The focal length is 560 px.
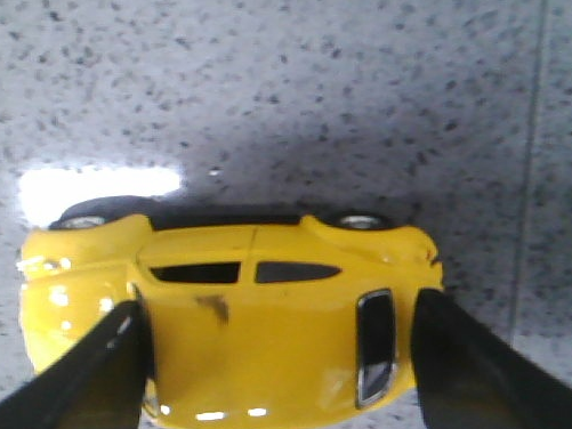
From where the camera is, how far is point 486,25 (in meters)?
0.13

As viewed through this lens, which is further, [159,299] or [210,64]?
[210,64]

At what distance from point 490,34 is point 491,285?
64mm

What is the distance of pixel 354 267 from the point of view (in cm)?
12.1

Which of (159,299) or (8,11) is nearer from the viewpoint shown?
(159,299)

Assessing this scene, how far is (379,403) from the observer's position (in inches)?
4.87

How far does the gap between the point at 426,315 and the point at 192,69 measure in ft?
0.26

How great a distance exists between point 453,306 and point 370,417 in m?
0.07

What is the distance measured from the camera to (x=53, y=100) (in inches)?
5.51

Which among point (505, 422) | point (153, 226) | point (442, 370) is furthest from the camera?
point (153, 226)

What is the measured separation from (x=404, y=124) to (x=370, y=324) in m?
0.05

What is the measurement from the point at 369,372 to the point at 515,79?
3.08 inches

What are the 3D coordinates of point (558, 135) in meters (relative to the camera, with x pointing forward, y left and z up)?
(0.141, -0.068, 0.020)

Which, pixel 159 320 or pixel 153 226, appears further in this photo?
pixel 153 226

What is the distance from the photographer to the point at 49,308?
4.84 inches

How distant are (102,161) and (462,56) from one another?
0.308 ft

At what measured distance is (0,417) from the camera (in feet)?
0.25

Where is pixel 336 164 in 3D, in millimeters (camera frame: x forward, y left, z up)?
(143, -13, 13)

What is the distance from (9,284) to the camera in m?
0.15

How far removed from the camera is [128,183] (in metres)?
0.14

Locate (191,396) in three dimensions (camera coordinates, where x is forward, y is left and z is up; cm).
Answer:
(11.5, 1.9, -3.7)

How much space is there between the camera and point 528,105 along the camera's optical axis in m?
0.14

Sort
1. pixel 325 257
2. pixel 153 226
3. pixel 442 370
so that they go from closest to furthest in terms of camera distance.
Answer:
pixel 442 370
pixel 325 257
pixel 153 226
